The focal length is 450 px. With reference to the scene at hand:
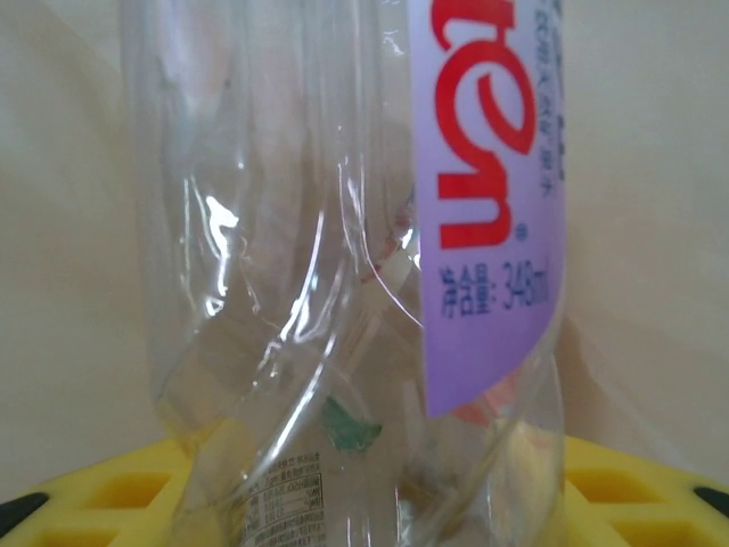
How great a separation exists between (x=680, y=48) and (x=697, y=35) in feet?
0.053

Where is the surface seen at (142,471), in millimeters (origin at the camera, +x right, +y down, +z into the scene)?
(-35, 31, 71)

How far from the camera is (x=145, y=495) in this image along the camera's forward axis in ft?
0.230

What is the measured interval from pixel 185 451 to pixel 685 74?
421mm

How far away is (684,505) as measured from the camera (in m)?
0.058

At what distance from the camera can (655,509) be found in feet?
0.187

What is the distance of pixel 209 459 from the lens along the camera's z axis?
0.074m

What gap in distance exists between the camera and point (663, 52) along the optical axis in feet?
1.116

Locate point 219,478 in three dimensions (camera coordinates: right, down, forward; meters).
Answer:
(-0.023, 0.034, 0.074)

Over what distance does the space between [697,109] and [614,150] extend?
3.00 inches

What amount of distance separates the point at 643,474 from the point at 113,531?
7.4 cm

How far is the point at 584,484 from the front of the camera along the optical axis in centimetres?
6.9

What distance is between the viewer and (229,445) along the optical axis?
8.0 cm

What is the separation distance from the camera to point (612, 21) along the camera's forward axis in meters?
0.346

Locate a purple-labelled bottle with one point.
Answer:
(342, 228)
